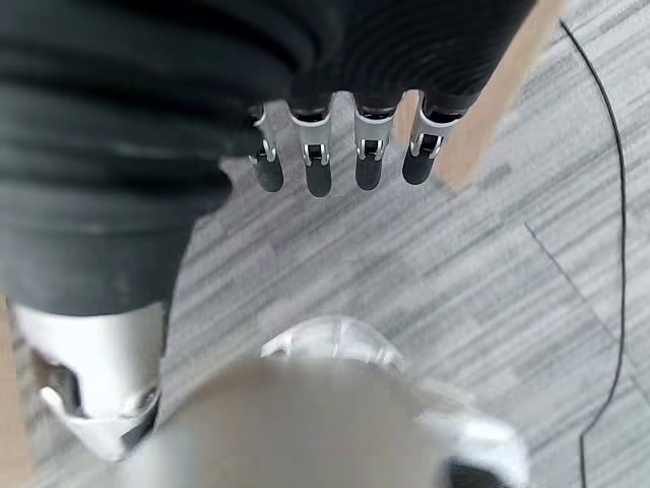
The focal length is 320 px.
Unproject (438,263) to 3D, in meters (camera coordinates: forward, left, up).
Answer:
(0.602, -0.245, -0.010)

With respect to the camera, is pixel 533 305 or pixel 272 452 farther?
pixel 533 305

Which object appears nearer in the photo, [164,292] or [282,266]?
[164,292]

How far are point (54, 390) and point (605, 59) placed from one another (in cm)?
88.5

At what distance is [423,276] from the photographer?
606 millimetres

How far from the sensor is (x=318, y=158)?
0.16 metres

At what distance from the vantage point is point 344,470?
12.6 centimetres

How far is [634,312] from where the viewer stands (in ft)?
1.75

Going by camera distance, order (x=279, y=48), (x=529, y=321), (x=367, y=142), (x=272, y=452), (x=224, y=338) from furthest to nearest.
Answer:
(x=224, y=338) > (x=529, y=321) > (x=367, y=142) > (x=272, y=452) > (x=279, y=48)

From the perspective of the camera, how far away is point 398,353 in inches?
23.64

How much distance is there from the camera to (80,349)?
0.207 feet

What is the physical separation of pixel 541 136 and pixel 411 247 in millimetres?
307

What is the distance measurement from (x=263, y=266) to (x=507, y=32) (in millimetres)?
621

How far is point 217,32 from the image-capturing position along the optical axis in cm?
4.6

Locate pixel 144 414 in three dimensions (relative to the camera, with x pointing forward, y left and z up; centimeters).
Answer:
(9.1, 4.6, -4.4)

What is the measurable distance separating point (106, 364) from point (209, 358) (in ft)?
2.13

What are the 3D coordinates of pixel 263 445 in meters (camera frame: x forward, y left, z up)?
(0.127, 0.017, -0.074)

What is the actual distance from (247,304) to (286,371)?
52.7cm

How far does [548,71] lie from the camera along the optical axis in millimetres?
596

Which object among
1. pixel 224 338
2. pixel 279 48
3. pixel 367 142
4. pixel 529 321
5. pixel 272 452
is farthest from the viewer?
pixel 224 338

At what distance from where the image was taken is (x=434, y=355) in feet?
1.93

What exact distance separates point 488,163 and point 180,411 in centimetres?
65.4

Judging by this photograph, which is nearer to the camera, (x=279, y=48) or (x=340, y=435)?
(x=279, y=48)
